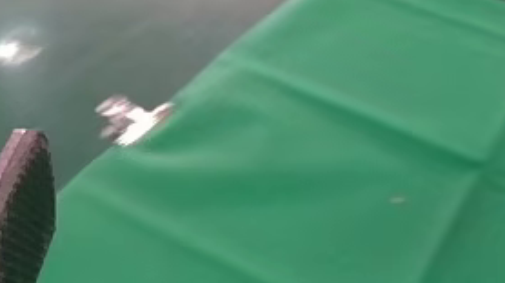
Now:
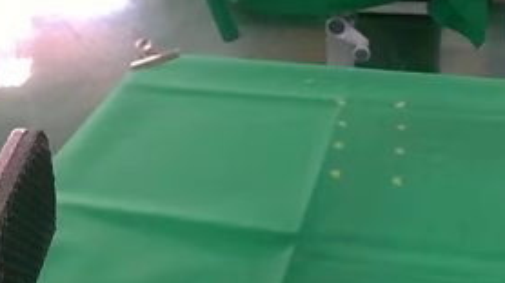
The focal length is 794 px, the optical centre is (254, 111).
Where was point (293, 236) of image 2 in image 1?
[477, 164]
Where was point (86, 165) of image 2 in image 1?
[283, 43]
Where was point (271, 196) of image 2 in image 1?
[460, 121]
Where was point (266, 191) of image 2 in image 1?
[456, 115]
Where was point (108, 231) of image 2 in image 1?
[297, 109]
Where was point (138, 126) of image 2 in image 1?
[337, 19]
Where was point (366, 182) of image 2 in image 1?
out of view
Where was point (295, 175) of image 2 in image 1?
[486, 107]
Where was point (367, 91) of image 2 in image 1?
out of view
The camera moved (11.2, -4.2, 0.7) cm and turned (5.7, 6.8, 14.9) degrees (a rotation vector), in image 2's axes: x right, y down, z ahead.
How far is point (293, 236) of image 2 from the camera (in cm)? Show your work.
In image 1: (477, 164)
Lens distortion: small
Without the rotation = (477, 164) rotated by (-5.7, -6.8, -14.9) degrees = (397, 195)
Shift in x = 397 − 293 = 104 px
Pixels from centre = 397 − 254 = 143 px
Depth = (focal length × move right − pixels from centre × move ahead) ÷ shift = (794 × 11.2 − 143 × 0.7) ÷ 104 = (8892.8 − 100.1) ÷ 104 = 8792.7 ÷ 104 = 84.5 cm
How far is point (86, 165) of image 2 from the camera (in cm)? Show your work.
In image 1: (283, 43)
Lens distortion: small
Without the rotation = (283, 43) rotated by (-5.7, -6.8, -14.9) degrees = (181, 128)
Shift in x = 181 − 86 = 95 px
Pixels from centre = 181 − 254 = -73 px
Depth = (focal length × move right − pixels from centre × move ahead) ÷ shift = (794 × 11.2 − (-73) × 0.7) ÷ 95 = (8892.8 − (-51.1)) ÷ 95 = 8943.9 ÷ 95 = 94.1 cm
